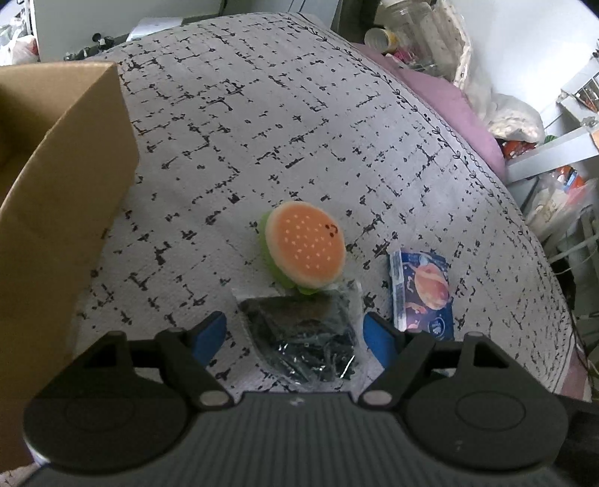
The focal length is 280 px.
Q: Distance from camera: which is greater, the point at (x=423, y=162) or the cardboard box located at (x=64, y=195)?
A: The point at (x=423, y=162).
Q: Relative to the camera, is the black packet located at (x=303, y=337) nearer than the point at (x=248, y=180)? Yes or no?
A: Yes.
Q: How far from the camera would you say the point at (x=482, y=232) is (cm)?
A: Approx. 26.6cm.
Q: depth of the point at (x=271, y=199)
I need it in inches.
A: Approx. 8.1in.
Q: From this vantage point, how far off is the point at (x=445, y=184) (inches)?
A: Approx. 11.0in.
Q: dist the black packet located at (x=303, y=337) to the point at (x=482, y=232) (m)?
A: Approx. 0.254m.
